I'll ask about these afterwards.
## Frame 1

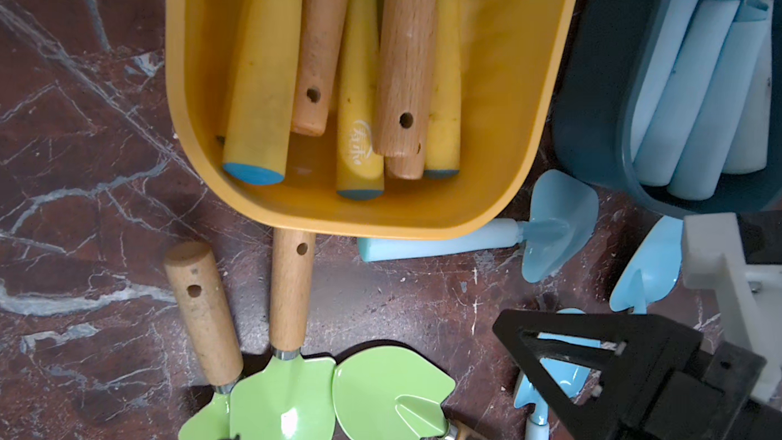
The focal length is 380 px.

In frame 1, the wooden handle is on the left.
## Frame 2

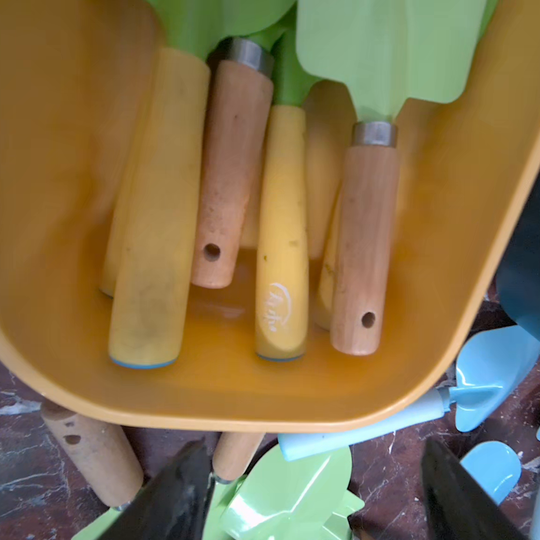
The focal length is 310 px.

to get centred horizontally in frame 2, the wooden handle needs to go left.
